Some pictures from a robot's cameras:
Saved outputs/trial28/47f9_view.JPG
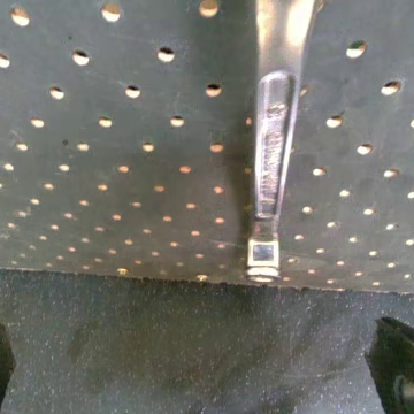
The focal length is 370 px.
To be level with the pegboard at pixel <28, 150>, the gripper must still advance 3 inches.
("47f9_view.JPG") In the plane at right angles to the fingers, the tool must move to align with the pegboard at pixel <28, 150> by 3 inches to the left and 1 inch up.
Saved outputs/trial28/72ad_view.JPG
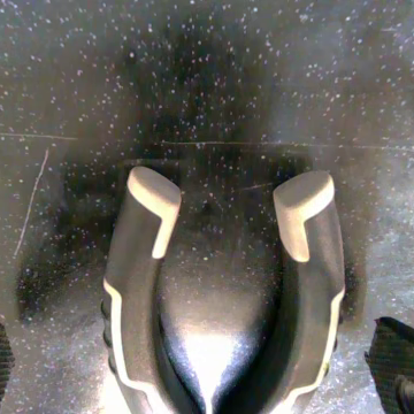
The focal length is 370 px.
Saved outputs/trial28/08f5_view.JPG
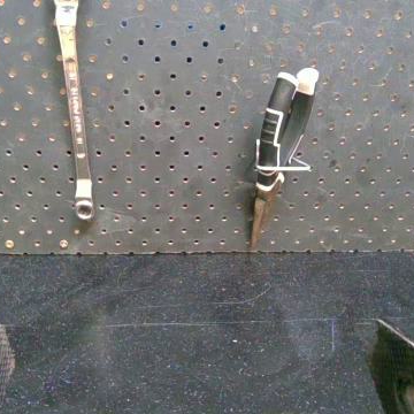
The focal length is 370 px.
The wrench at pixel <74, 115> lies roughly 10 inches from the fingertips.
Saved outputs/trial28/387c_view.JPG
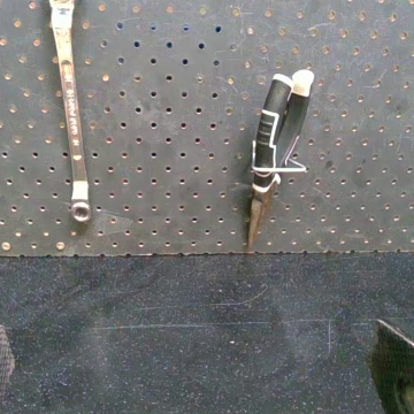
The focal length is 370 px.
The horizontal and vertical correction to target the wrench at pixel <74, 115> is 4 inches to the left and 0 inches up.
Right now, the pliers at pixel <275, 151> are 10 inches from the gripper tips.
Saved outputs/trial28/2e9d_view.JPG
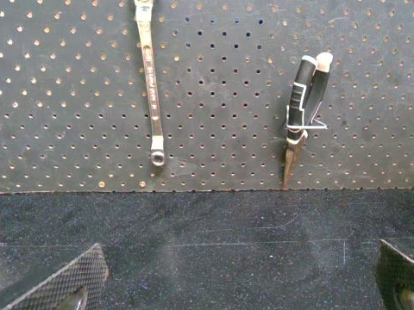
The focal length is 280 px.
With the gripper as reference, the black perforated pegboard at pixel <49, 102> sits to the left.
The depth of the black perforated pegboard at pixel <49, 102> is 12 inches.
